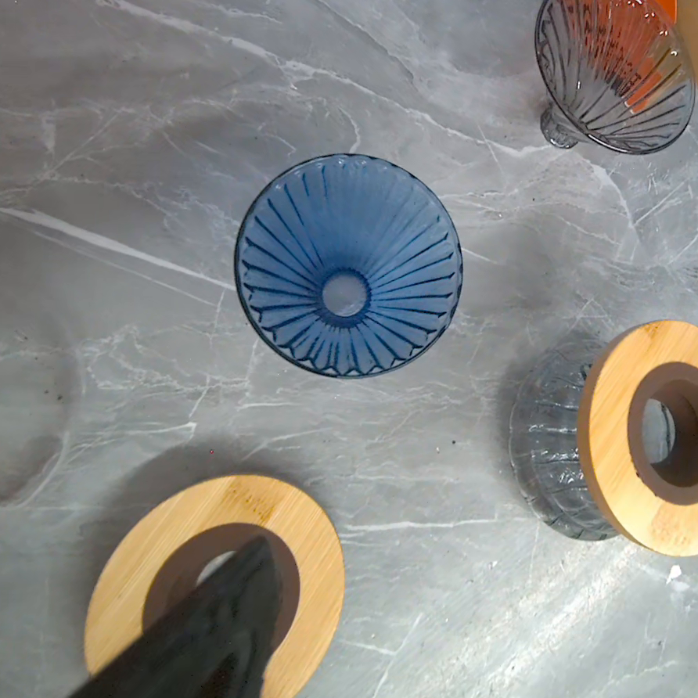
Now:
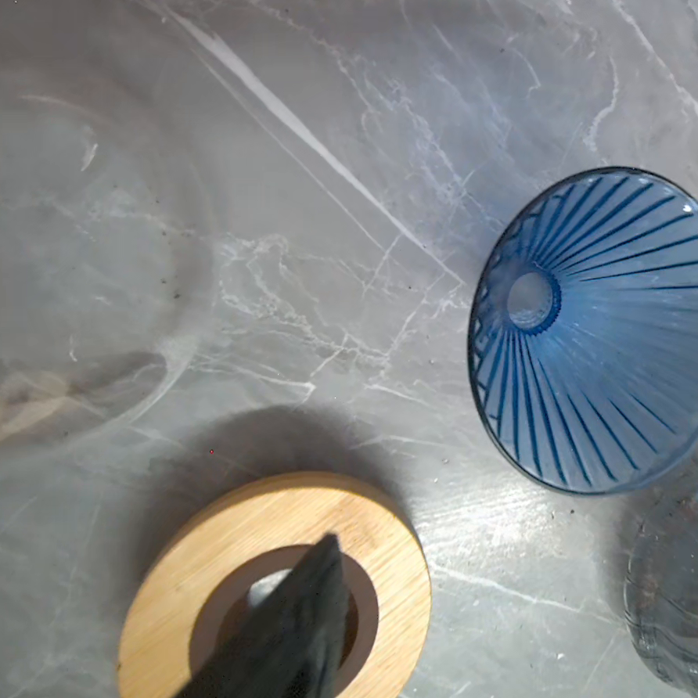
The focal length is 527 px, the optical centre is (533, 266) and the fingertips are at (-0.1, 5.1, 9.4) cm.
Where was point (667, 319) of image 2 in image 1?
[449, 266]
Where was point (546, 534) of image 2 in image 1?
[439, 468]
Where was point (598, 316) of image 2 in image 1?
[402, 286]
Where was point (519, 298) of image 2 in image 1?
[337, 298]
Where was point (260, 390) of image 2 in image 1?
[151, 442]
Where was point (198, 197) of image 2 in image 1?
[56, 323]
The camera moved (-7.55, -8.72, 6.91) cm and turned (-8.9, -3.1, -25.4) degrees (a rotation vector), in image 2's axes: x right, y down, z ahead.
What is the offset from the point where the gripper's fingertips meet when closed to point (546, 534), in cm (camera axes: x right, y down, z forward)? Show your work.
Same point in image 1: (439, 468)
Lens distortion: small
Corrected for the turn = (439, 468) rotated by (8.9, 3.1, 25.4) degrees = (414, 330)
Parallax in y = 330 − 534 = -204 px
Pixels from centre = 330 − 266 = 64 px
Depth = (focal length × move down − pixels from centre × move ahead) ÷ parallax = (527 × (-8.72) − 64 × 6.91) ÷ (-204) = (-4595.44 − 442.24) ÷ (-204) = -5037.68 ÷ (-204) = 24.7 cm
Right of the camera ≈ 0.6 cm
Down from the camera ≈ 11.8 cm
Offset = (right, down, depth) − fingertips = (0.6, 11.8, 24.7) − (-0.1, 5.1, 9.4) = (0.7, 6.7, 15.3) cm
Between the fingers? no
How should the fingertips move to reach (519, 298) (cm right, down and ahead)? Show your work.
Same point in image 1: (337, 298)
Lens distortion: small
Corrected for the turn = (337, 298) rotated by (8.9, 3.1, 25.4) degrees = (388, 138)
Parallax in y = 138 − 298 = -160 px
Pixels from centre = 138 − 266 = -128 px
Depth = (focal length × move down − pixels from centre × move ahead) ÷ parallax = (527 × (-8.72) − (-128) × 6.91) ÷ (-160) = (-4595.44 − (-884.48)) ÷ (-160) = -3710.96 ÷ (-160) = 23.2 cm
Right of the camera = (x − centre x) × depth ÷ focal length = (519 − 533) × 23.2 ÷ 527 = -0.6 cm
Down from the camera = (y − centre y) × depth ÷ focal length = (298 − 266) × 23.2 ÷ 527 = 1.4 cm
Offset = (right, down, depth) − fingertips = (-0.6, 1.4, 23.2) − (-0.1, 5.1, 9.4) = (-0.5, -3.7, 13.8) cm
Between the fingers? no
